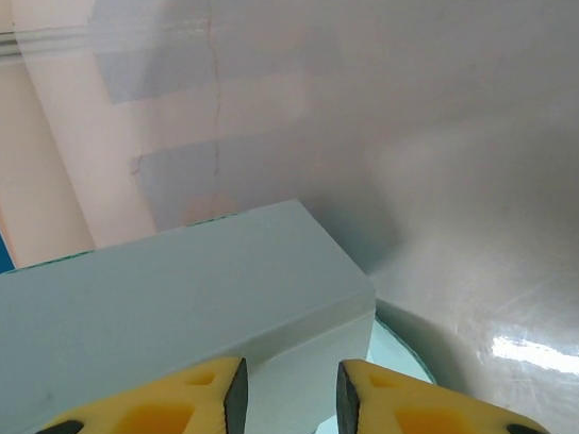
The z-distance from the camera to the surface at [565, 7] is 3in.
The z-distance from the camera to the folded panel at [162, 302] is 4in.
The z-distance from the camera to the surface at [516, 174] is 3in.
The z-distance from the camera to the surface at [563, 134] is 3in.
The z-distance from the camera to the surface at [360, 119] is 5in.
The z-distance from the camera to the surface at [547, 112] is 3in.
